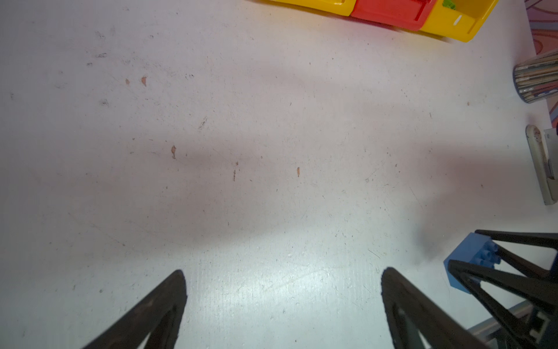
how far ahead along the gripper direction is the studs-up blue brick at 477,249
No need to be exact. 4 inches
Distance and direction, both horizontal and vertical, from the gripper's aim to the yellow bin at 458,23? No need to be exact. 10 inches right; 6 inches up
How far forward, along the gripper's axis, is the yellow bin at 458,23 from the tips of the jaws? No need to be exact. 11 inches
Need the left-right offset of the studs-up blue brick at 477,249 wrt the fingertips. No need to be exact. 9 inches right
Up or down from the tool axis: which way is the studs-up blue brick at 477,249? down
